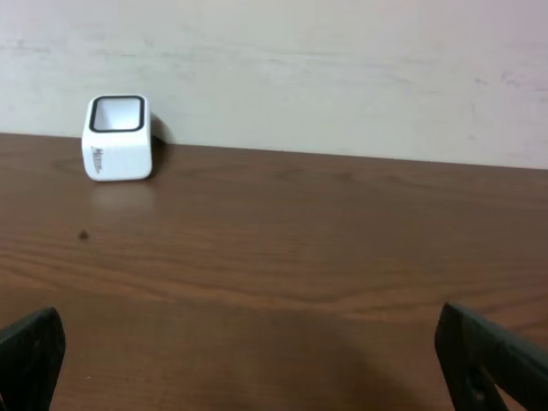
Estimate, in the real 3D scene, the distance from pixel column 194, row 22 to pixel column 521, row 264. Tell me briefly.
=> Around 0.50 m, point to point.
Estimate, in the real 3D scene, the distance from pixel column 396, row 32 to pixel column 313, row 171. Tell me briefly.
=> Around 0.22 m, point to point.
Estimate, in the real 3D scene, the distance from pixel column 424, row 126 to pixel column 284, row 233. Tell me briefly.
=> Around 0.30 m, point to point.
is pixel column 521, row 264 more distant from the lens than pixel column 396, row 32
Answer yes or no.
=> no
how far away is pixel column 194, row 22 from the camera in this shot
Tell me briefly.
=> Estimated at 0.51 m.
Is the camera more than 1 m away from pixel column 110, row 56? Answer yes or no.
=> no
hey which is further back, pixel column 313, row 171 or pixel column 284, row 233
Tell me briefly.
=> Pixel column 313, row 171 is further away.
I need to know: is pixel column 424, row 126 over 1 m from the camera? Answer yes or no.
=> no
